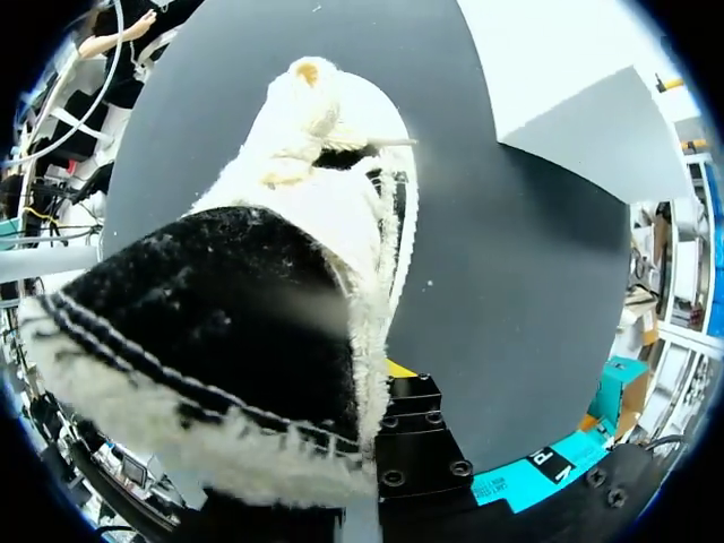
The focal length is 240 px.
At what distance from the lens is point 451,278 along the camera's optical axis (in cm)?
16.1

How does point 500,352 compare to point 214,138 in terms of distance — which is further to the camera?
point 500,352

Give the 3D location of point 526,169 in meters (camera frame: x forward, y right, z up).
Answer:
(0.158, 0.143, 0.085)

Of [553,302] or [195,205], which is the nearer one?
[195,205]

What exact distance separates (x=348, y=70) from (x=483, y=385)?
0.286m

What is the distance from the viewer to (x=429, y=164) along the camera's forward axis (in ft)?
0.501

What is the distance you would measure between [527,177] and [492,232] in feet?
0.222

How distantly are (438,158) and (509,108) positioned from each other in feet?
0.265

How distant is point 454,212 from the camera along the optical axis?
0.157 m

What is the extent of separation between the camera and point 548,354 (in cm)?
17.8

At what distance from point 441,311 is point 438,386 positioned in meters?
0.065

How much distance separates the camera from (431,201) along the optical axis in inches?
6.11

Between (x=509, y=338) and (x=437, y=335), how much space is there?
0.240ft

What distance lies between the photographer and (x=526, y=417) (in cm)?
18.5

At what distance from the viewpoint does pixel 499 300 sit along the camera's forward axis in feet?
0.545

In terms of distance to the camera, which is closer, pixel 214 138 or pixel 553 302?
pixel 214 138

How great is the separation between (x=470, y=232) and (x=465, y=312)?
2.34 inches

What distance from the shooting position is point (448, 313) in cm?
16.4

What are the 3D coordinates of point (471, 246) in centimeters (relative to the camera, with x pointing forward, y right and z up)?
(16.0, 7.9, 1.6)

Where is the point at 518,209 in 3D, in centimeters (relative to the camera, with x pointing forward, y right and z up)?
(16.1, 12.8, 4.7)

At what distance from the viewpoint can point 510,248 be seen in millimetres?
163
